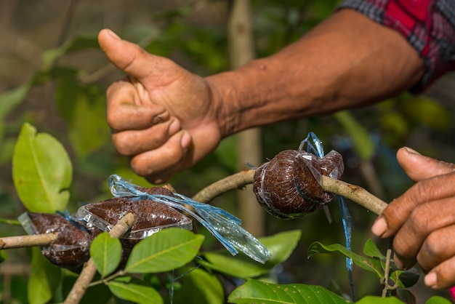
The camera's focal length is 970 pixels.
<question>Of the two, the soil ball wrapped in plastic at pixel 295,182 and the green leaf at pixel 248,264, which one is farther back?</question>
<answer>The green leaf.</answer>
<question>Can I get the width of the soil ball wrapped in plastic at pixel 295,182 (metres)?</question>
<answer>~0.052 metres.</answer>
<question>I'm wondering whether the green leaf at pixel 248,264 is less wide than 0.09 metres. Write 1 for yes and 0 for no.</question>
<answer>1</answer>
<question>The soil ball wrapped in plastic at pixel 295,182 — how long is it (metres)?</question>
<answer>~0.074 metres.</answer>
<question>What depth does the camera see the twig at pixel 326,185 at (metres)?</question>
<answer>~0.755 metres.</answer>
